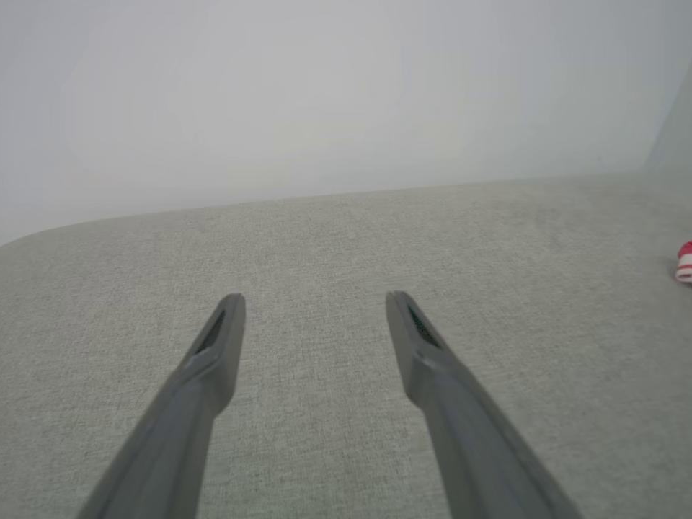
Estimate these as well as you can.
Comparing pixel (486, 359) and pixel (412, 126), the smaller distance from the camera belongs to pixel (486, 359).
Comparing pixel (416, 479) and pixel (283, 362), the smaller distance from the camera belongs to pixel (416, 479).
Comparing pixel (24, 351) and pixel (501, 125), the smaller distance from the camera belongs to pixel (24, 351).
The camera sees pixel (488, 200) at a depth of 376 millimetres.
